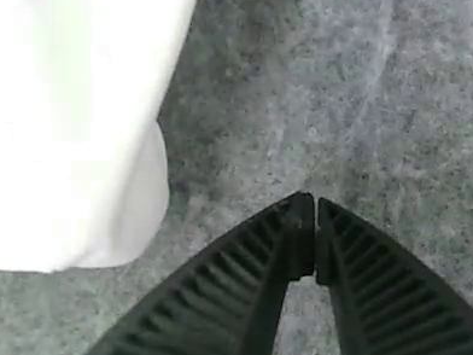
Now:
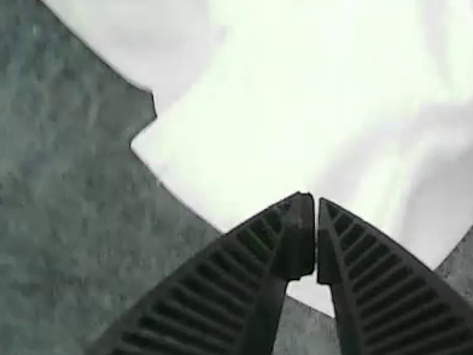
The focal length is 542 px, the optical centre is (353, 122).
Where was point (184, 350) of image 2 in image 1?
on the gripper
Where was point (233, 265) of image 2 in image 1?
on the gripper
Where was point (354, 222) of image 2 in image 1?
on the gripper
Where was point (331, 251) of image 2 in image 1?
on the gripper
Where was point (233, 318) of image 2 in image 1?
on the gripper
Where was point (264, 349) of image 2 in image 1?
on the gripper
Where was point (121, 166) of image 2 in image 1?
out of view
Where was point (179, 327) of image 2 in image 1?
on the gripper
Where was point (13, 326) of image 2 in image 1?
out of view
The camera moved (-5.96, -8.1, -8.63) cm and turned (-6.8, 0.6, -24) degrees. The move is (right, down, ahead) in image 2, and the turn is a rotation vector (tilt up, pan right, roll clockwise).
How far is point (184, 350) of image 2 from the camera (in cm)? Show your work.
Same point in image 1: it moves with the camera, so can't triangulate
Depth by eye ~ 8.2 cm
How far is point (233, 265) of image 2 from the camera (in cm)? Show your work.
Same point in image 1: it moves with the camera, so can't triangulate
Depth by eye ~ 10.3 cm
